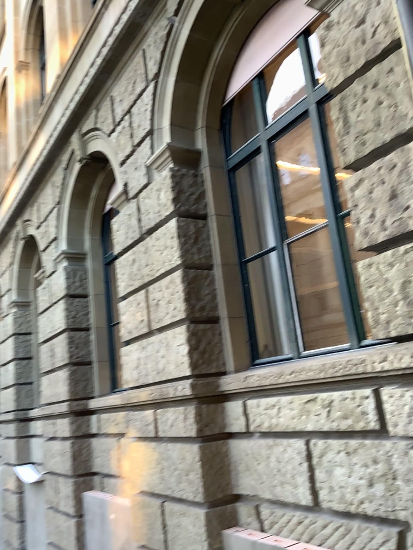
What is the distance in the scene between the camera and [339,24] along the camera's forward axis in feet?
9.73

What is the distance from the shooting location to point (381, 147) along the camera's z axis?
2.67 metres

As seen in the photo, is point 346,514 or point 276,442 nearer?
point 346,514

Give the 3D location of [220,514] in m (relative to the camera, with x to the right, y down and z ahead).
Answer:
(0.11, 1.95, 4.03)

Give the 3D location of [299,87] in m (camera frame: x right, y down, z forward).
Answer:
(0.78, -1.57, 4.15)

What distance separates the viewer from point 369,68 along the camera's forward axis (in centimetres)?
275

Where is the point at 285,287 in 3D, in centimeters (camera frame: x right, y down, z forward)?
(67, 11, 420)

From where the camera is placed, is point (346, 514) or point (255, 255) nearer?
point (346, 514)

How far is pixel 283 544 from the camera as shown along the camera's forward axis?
336 cm

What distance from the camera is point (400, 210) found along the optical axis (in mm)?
2522

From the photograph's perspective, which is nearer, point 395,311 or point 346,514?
point 395,311

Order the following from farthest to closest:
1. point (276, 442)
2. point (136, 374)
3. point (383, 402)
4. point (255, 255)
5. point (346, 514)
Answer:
1. point (136, 374)
2. point (255, 255)
3. point (276, 442)
4. point (346, 514)
5. point (383, 402)

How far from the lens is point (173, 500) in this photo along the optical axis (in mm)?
4417

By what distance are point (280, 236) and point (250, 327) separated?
92 cm

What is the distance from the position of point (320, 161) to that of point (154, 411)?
2696 millimetres

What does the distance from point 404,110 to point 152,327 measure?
119 inches

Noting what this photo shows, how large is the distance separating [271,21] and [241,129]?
1014mm

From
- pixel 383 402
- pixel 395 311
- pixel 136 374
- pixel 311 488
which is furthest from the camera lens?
pixel 136 374

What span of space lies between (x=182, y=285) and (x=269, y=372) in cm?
117

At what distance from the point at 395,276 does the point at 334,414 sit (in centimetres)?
121

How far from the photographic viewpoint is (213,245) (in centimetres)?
473

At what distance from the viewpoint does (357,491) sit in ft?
9.98

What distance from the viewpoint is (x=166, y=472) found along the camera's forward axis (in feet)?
14.8
